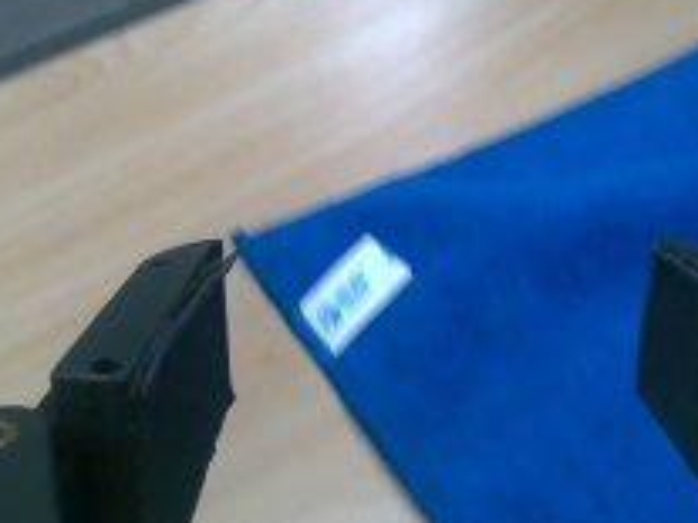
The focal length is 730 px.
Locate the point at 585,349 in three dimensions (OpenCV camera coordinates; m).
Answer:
(0.072, 0.027, 0.222)

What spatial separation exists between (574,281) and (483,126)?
0.080 meters

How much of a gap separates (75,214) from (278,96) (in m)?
0.093

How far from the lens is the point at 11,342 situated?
9.38 inches

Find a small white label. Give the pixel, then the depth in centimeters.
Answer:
[352, 291], 23.5 centimeters

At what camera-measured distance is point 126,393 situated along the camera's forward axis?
0.069m

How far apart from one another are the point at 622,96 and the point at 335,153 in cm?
11.7

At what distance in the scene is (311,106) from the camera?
296 millimetres

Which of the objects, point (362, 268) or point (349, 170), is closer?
point (362, 268)

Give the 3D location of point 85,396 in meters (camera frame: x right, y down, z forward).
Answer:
(-0.025, 0.013, 0.069)

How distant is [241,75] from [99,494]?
260mm

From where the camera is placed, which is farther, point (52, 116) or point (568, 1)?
point (568, 1)

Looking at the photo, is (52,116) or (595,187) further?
(52,116)

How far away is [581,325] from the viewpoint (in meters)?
0.227

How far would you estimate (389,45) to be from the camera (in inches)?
12.46

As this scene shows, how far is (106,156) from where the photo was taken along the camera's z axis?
0.287 metres

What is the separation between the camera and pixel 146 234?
0.262 metres

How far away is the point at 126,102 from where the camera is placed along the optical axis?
305 millimetres
